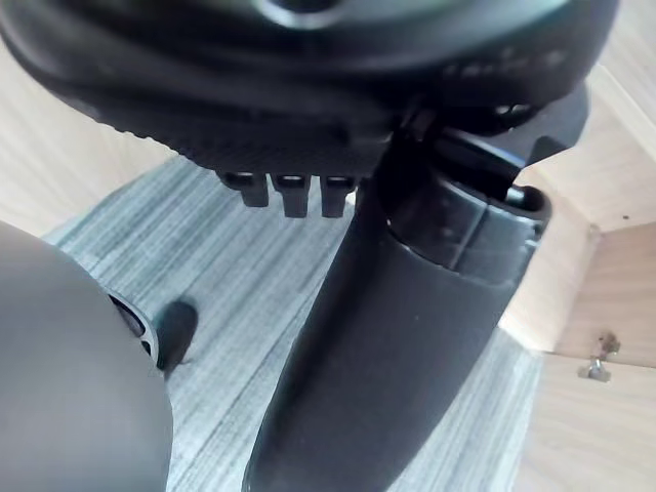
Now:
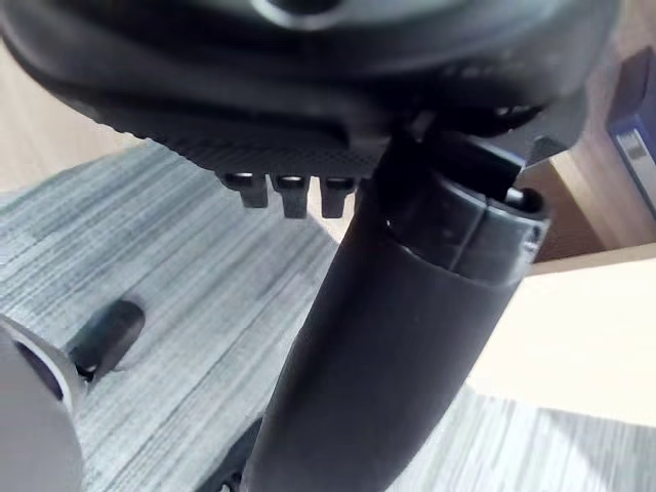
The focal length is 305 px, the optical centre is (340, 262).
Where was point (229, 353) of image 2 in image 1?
[279, 343]
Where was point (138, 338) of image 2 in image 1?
[197, 335]
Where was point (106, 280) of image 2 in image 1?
[163, 287]
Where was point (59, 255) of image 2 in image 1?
[121, 269]
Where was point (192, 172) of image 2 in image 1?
hidden
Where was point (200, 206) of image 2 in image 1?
[235, 207]
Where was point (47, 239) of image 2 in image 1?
[108, 257]
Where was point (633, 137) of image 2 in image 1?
out of view
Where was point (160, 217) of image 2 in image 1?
[201, 223]
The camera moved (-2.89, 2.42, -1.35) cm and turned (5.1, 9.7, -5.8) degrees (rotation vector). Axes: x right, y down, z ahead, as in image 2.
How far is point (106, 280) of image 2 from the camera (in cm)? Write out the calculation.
Same point in image 1: (163, 287)
Lens distortion: small
With the camera's turn undone = (163, 287) rotated by (-5.1, -9.7, 5.8) degrees = (80, 296)
Disparity in x = 80 - 106 = -26 px
Pixels from centre = 80 - 340 = -260 px
Depth = (focal length · move right - pixels from centre · move ahead) / disparity = (305 · (-2.89) - (-260) · (-1.35)) / (-26) = (-881.45 - 351) / (-26) = -1232.45 / (-26) = 47.4 cm
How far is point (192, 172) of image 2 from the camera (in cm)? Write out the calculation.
Same point in image 1: hidden, so can't triangulate
Depth by eye ≈ 57.0 cm
